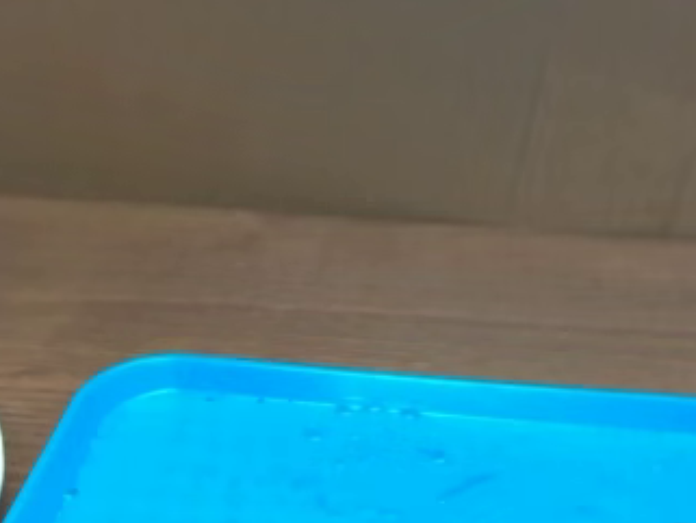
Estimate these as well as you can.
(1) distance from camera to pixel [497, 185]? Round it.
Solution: 62 centimetres
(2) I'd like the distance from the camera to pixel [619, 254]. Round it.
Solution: 60 centimetres
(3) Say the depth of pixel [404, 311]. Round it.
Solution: 48 centimetres
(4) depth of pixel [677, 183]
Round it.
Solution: 62 centimetres
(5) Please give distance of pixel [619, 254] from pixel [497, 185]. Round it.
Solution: 12 centimetres
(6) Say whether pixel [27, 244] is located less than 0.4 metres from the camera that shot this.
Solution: no
